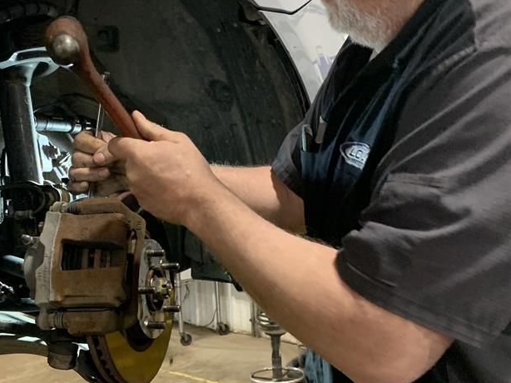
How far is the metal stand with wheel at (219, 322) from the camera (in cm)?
351.2
